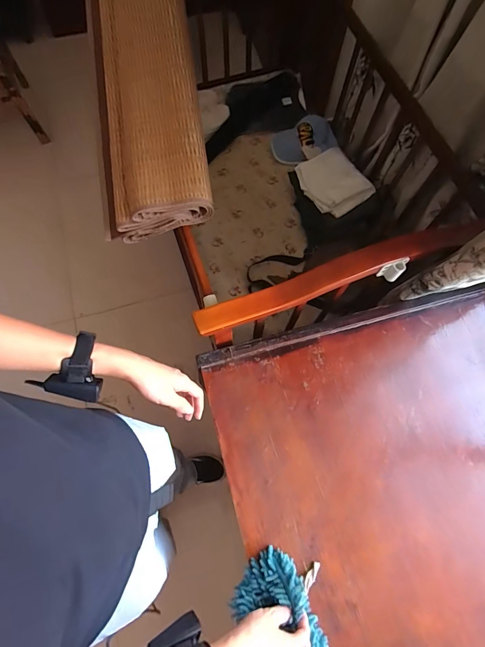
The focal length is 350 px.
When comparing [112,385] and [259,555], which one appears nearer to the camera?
[259,555]

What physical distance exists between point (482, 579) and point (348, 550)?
0.23 meters

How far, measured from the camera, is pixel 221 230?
3.966ft

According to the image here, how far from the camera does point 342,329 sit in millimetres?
745

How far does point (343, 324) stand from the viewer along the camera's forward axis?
2.446 feet

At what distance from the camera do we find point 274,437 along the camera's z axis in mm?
677

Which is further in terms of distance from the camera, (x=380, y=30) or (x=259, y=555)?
(x=380, y=30)

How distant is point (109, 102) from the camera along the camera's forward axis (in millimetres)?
844

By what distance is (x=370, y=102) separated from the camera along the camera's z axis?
111.4 centimetres

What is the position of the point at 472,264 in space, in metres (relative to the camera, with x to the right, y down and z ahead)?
(0.382, -0.099, 0.576)

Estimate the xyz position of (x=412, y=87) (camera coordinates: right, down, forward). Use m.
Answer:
(0.450, -0.623, 0.914)

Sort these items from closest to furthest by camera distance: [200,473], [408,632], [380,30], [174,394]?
[174,394], [408,632], [380,30], [200,473]

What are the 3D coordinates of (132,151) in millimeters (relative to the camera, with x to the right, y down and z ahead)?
(-233, -366, 734)

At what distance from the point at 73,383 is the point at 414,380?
642 millimetres

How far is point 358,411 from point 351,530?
0.693 ft

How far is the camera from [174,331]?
1615mm

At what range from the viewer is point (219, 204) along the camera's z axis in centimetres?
126.5

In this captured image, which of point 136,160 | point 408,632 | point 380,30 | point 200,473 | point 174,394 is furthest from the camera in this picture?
point 200,473

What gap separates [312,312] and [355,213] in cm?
38.5

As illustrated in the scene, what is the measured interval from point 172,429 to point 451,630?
0.97 meters

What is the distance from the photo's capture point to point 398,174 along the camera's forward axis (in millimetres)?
1070

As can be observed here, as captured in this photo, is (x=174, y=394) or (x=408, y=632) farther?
(x=408, y=632)

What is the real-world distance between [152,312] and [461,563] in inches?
53.74
